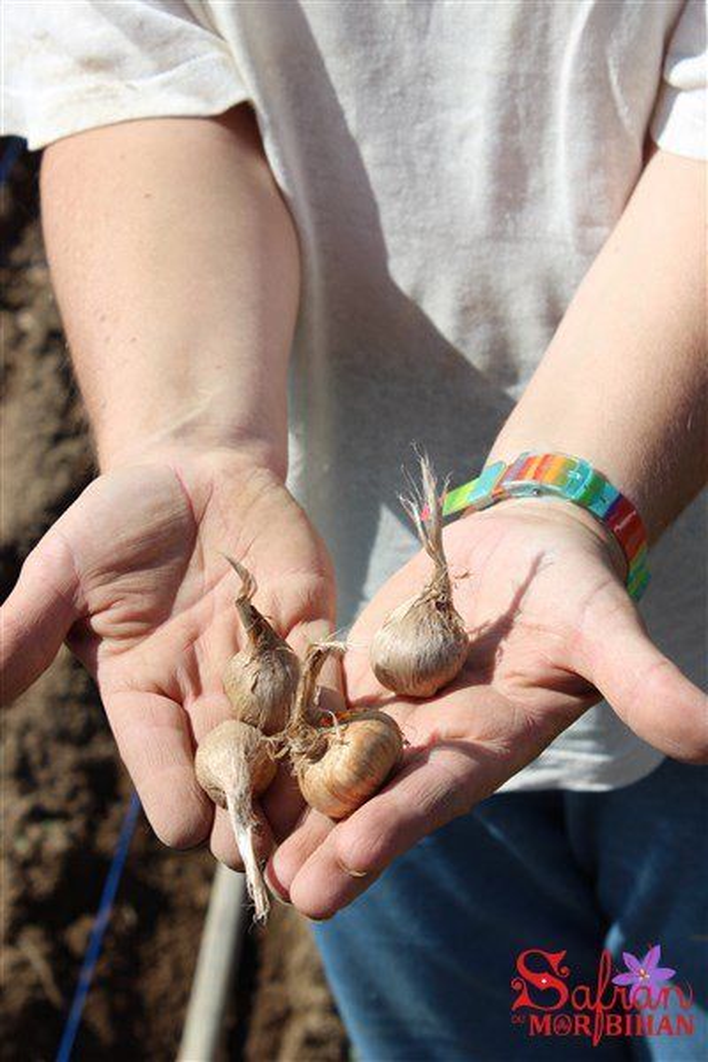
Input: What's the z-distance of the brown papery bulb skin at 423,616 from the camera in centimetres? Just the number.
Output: 68.4
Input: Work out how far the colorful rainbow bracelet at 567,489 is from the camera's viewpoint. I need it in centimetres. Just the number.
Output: 67.6
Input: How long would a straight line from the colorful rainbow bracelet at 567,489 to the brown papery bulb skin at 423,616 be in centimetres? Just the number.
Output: 6.2
